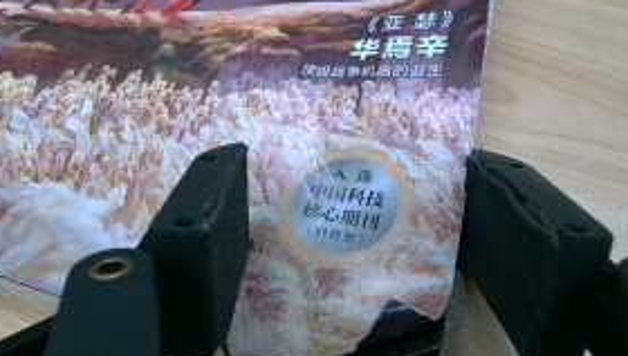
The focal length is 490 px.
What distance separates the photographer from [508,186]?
0.265ft

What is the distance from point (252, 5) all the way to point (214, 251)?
10.4 centimetres

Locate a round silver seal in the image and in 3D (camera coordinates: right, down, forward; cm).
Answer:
(346, 204), at (0.7, 0.5, 9.8)

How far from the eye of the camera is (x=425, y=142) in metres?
0.101

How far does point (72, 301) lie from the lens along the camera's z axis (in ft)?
0.195

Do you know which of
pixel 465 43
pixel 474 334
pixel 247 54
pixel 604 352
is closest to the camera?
pixel 604 352

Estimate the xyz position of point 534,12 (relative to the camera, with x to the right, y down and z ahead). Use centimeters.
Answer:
(6.7, -5.1, 14.7)

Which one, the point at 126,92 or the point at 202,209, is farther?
the point at 126,92

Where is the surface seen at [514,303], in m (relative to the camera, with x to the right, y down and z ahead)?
(0.032, 0.020, 0.077)

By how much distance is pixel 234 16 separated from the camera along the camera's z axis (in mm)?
150

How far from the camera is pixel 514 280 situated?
0.077 m

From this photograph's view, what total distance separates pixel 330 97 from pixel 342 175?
0.024 metres

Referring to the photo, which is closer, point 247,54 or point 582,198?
point 582,198

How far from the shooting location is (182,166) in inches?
4.46

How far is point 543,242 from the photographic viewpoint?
0.069 meters

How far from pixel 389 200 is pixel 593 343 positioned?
42 millimetres

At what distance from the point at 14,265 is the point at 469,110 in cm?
10.2

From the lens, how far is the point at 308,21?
14.1 centimetres
